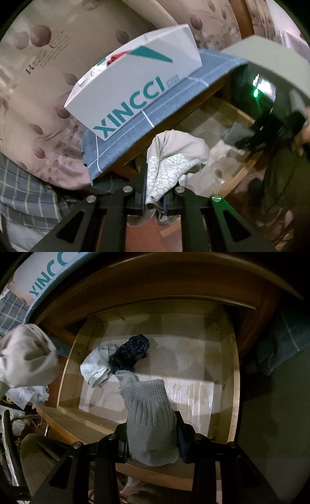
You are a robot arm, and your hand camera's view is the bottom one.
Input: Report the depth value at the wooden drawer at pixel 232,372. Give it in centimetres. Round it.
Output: In this image, the depth of the wooden drawer at pixel 232,372 is roughly 16 centimetres.
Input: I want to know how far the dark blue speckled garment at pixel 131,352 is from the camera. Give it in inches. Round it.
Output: Seen from the camera, the dark blue speckled garment at pixel 131,352 lies at a depth of 9 inches.
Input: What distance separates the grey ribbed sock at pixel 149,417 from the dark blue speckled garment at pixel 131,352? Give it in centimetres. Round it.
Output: The estimated distance from the dark blue speckled garment at pixel 131,352 to the grey ribbed sock at pixel 149,417 is 18 centimetres.
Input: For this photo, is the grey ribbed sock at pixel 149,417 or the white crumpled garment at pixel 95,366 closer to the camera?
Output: Between the grey ribbed sock at pixel 149,417 and the white crumpled garment at pixel 95,366, the lens is nearest to the grey ribbed sock.
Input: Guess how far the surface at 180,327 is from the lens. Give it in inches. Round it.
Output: The distance from the camera to the surface at 180,327 is 10 inches.
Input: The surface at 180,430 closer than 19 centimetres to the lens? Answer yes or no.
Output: yes
